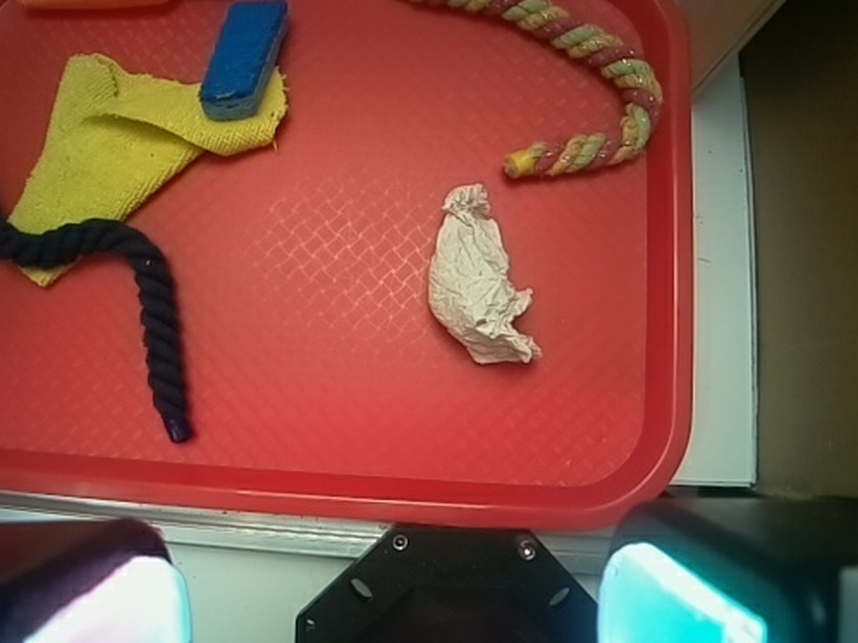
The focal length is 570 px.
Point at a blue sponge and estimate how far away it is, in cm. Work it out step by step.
Position in the image: (243, 55)
Edges: (215, 48), (274, 68)
Apparent span = √((274 - 215)² + (68 - 48)²) = 62 px
Real span ≈ 3.0 cm
Distance = focal length × real span / apparent span = 570 × 3.0 / 62 = 27.6 cm
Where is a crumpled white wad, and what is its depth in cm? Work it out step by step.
Position in the image: (480, 274)
Edges: (444, 219), (509, 361)
Apparent span = √((509 - 444)² + (361 - 219)²) = 156 px
Real span ≈ 7.3 cm
Distance = focal length × real span / apparent span = 570 × 7.3 / 156 = 26.7 cm
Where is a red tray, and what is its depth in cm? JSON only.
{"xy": [368, 447], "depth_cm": 28.1}
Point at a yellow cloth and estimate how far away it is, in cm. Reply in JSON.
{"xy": [129, 126], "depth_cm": 28.8}
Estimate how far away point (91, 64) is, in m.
0.29
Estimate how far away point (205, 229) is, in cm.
29.1
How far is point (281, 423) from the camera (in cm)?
28.3
